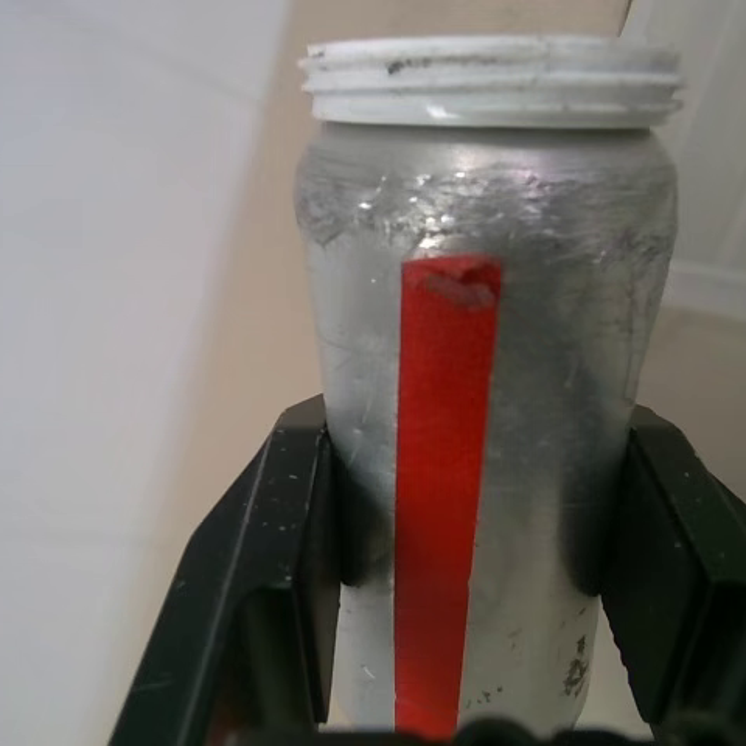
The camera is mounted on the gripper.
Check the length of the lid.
4 centimeters
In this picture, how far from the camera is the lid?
6 centimeters
